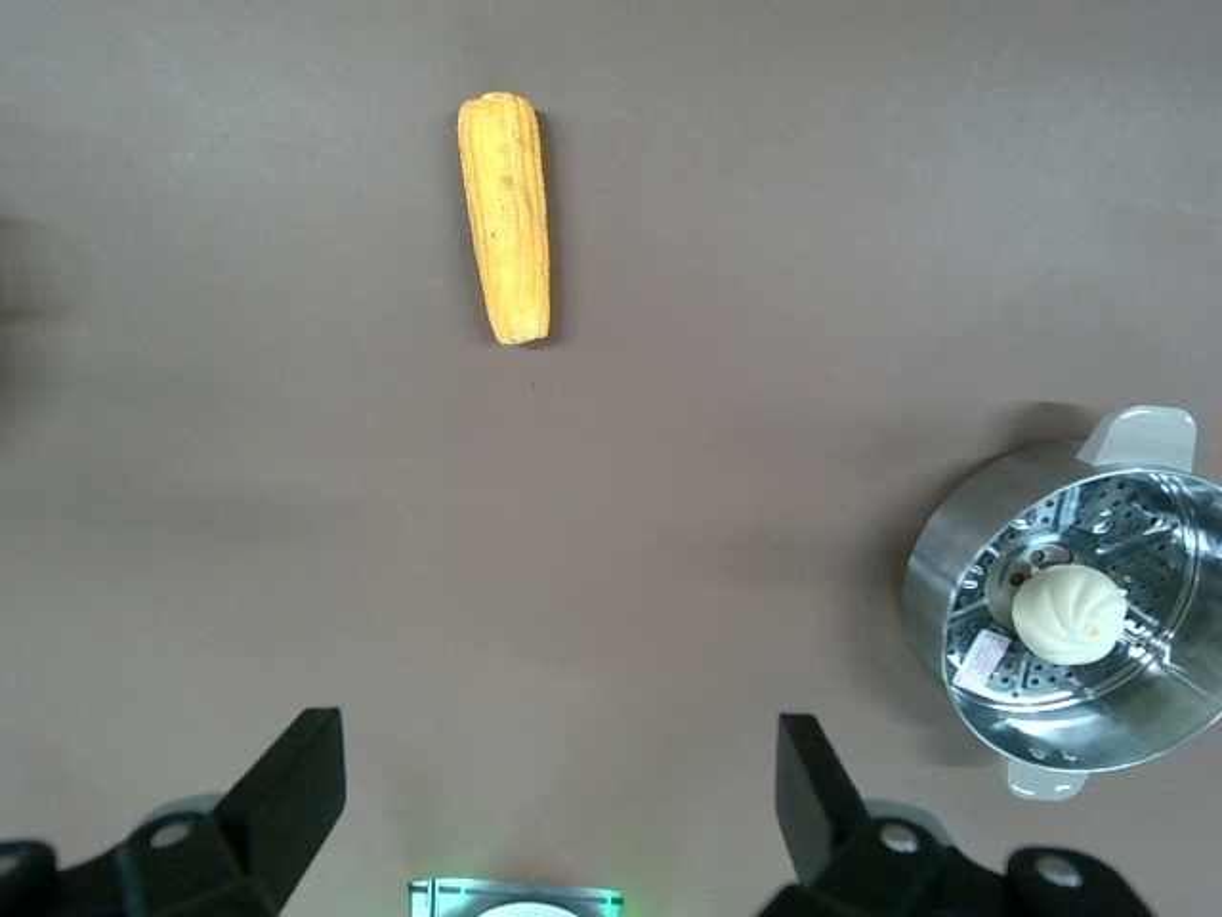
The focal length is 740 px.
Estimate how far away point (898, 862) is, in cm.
9.9
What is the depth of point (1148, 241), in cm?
51.7
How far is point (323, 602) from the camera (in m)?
0.589
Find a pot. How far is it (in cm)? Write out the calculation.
Position in the image: (1114, 505)
Opposite edges: (1020, 452), (1145, 758)
Size in pixels = sqrt((1145 - 1020)**2 + (758 - 452)**2) = 331 px
Real size ~ 25.2 cm
Distance from the camera = focal length * real size / size in pixels = 740 * 25.2 / 331 = 56.3 cm
